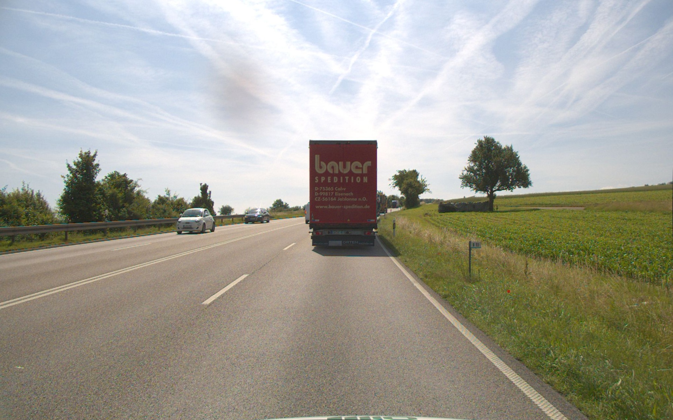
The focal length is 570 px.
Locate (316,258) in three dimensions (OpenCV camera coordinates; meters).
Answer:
(-0.79, 1.51, 17.41)

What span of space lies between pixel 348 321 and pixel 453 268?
6.02 metres

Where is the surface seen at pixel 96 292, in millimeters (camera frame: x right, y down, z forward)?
(-4510, 1512, 10419)

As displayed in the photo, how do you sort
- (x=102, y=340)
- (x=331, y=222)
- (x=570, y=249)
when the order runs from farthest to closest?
(x=570, y=249), (x=331, y=222), (x=102, y=340)

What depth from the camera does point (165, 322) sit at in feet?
24.9

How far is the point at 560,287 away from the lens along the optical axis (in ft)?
35.3

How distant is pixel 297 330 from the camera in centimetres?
710

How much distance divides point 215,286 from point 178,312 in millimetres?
2707

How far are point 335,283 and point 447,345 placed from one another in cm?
531

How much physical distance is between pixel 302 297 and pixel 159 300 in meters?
2.39

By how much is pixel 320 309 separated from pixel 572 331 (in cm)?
359

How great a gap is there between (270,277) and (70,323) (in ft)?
17.8

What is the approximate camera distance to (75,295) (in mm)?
9998

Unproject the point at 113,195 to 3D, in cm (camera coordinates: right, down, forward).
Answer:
(-1479, -67, 3663)

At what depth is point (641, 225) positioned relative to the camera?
3701 centimetres

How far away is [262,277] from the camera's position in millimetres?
12660

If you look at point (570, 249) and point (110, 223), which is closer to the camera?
point (570, 249)

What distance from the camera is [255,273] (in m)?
13.4

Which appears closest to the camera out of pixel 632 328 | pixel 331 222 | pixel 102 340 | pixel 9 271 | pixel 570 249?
pixel 102 340

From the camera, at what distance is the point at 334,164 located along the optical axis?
20.8m

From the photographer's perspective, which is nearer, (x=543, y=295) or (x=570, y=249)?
(x=543, y=295)

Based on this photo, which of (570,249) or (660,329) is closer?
(660,329)

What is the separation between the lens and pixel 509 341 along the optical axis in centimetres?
649
